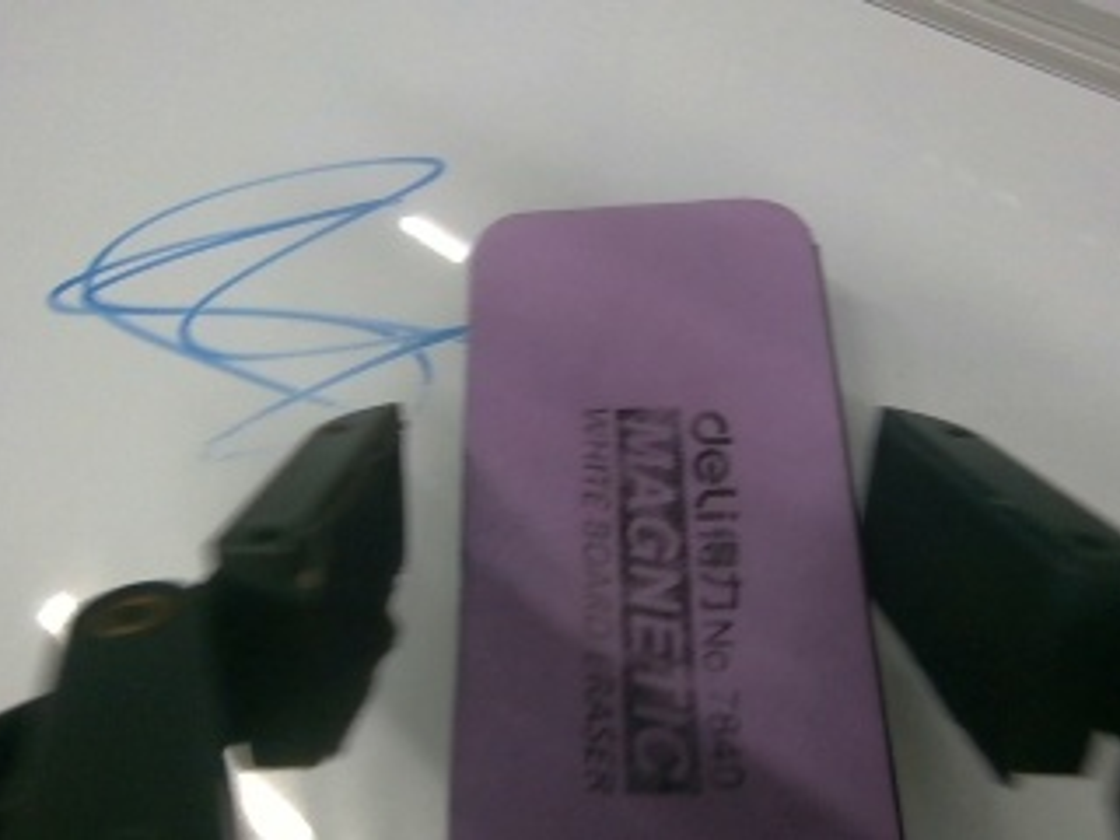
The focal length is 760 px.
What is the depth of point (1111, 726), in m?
0.066
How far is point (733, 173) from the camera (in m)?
0.147
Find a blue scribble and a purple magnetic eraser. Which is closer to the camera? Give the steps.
Blue scribble: pixel (383, 341), depth ≈ 14.1 cm
Purple magnetic eraser: pixel (670, 712), depth ≈ 7.9 cm
Depths: 7.9 < 14.1
Closer: purple magnetic eraser
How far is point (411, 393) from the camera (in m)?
0.137
